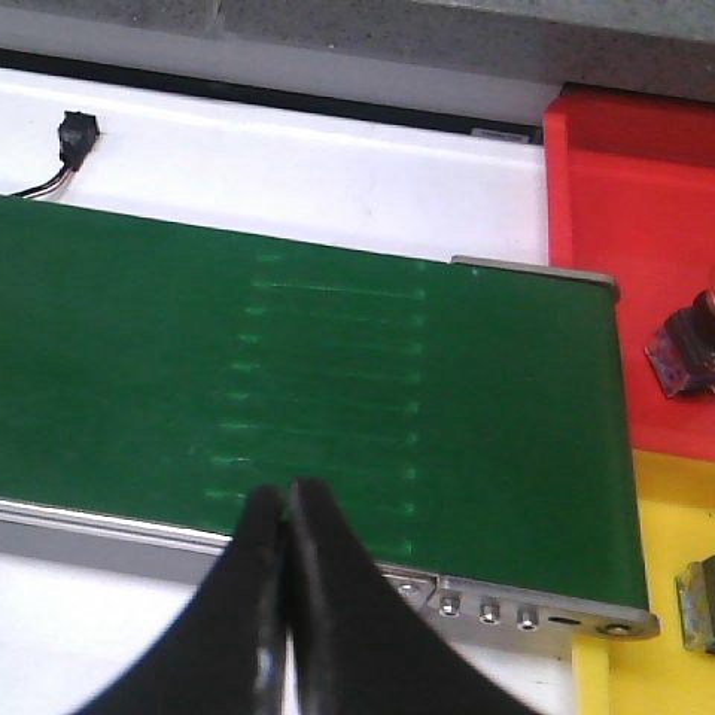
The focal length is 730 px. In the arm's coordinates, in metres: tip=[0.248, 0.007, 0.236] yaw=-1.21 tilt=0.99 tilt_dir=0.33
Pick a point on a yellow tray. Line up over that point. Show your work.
Yellow tray: at (697, 505)
Where the gripper would land: below the image
Gap right in the image ≈ 0.202 m
Gap up in the image ≈ 0.099 m
Image right, in the arm's axes = (cos(yaw), sin(yaw)) = (cos(-1.21), sin(-1.21)) = (0.353, -0.936)
Image up, in the arm's axes = (-sin(yaw), cos(yaw)) = (0.936, 0.353)
Move = gap right × image right + gap up × image up = 0.202 × (0.353, -0.936) + 0.099 × (0.936, 0.353) = (0.164, -0.154) m
Target = tip + move = (0.248, 0.007) + (0.164, -0.154) = (0.412, -0.147) m
Length of the move = √(0.164² + (-0.154)²) = 0.225 m
Lined up before moving (within 0.02 m)? 0.225 ≥ 0.02, so no
